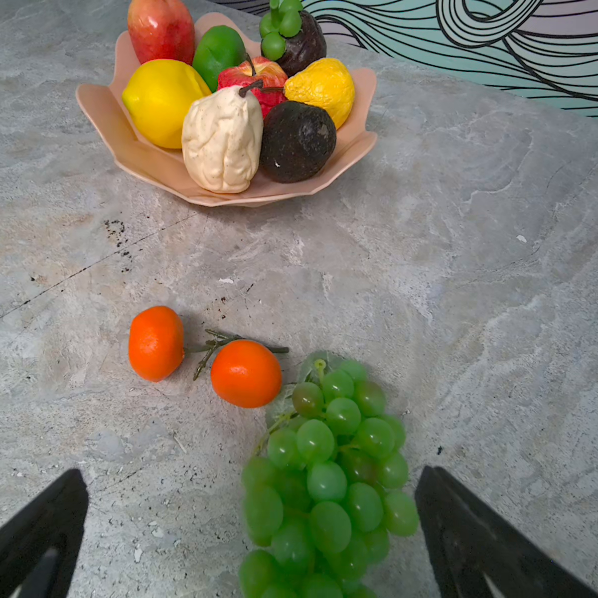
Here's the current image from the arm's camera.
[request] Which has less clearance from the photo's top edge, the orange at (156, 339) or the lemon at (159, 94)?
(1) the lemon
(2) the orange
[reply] 1
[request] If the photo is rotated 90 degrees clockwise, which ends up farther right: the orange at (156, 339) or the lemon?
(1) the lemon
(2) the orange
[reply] 1
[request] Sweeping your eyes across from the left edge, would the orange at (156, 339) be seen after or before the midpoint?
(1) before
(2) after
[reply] 1
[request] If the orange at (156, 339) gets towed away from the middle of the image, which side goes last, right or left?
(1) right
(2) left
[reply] 1
